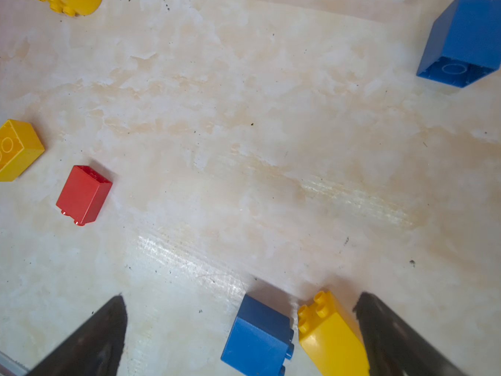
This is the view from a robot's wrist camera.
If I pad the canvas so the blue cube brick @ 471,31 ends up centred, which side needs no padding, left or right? Left
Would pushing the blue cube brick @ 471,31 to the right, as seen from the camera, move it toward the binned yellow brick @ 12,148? No
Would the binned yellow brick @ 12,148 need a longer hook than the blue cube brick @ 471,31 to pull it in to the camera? Yes
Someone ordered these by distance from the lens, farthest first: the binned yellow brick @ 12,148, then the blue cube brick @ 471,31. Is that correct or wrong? Correct
